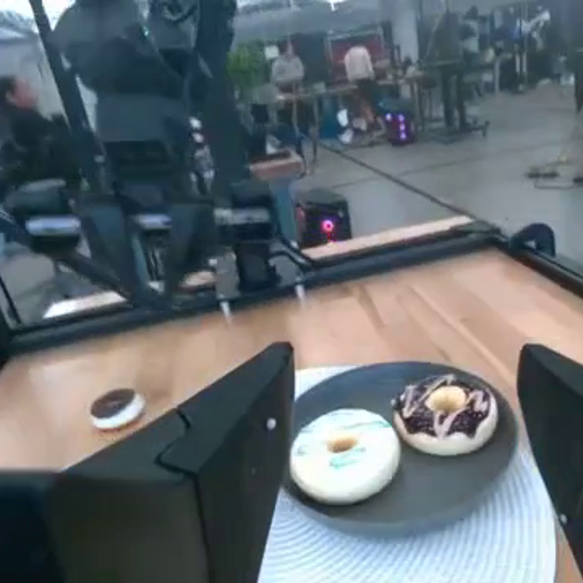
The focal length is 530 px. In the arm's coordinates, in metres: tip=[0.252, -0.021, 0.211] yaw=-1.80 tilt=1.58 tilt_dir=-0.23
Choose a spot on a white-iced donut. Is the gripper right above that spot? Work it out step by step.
White-iced donut: pixel (344, 460)
Going straight down, the gripper lands: below the image
Error right in the image ≈ -0.042 m
Error up in the image ≈ 0.207 m
Image right, in the arm's axes = (cos(yaw), sin(yaw)) = (cos(-1.80), sin(-1.80)) = (-0.227, -0.974)
Image up, in the arm's axes = (-sin(yaw), cos(yaw)) = (0.974, -0.227)
Move = error right × image right + error up × image up = -0.042 × (-0.227, -0.974) + 0.207 × (0.974, -0.227) = (0.211, -0.006) m
Goal = tip + move = (0.252, -0.021) + (0.211, -0.006) = (0.463, -0.027) m
Distance to move = √(0.211² + (-0.006)²) = 0.211 m
Lined up (within 0.02 m)? 0.211 ≥ 0.02, so no
